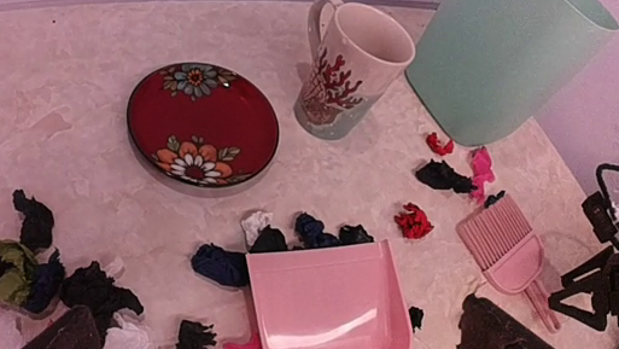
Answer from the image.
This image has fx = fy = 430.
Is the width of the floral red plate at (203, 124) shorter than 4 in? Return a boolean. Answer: False
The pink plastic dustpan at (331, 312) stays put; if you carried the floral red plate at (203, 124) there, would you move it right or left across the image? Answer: Right
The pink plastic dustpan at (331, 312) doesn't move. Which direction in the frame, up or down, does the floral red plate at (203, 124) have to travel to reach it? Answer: Down
